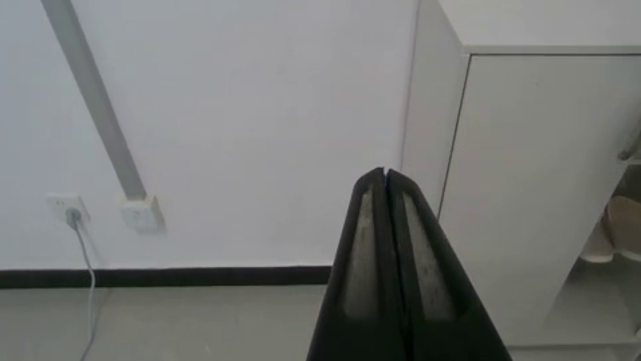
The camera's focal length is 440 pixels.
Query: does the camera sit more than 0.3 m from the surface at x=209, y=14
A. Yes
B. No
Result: A
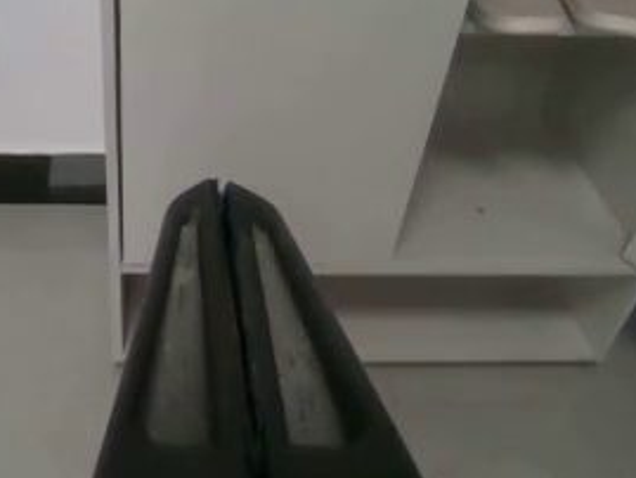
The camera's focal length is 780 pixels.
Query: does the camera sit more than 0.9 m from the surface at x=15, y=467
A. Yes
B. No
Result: B
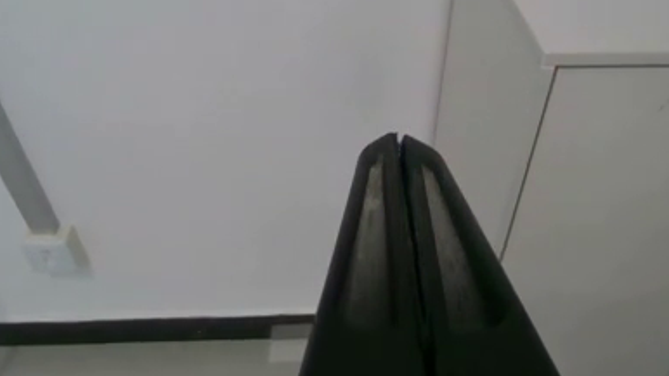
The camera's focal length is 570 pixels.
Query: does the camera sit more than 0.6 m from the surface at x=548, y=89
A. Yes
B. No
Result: B
